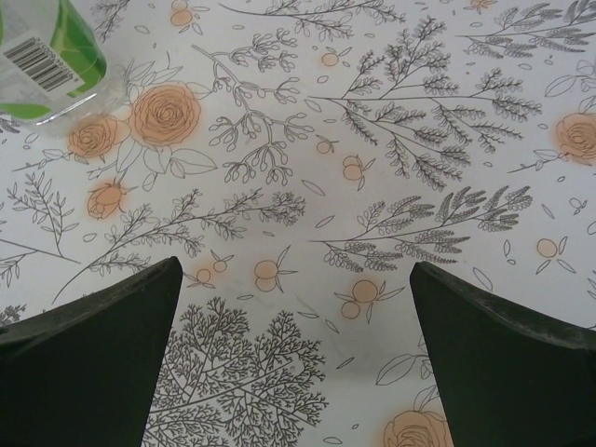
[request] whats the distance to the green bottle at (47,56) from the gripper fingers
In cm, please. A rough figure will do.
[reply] 14cm.
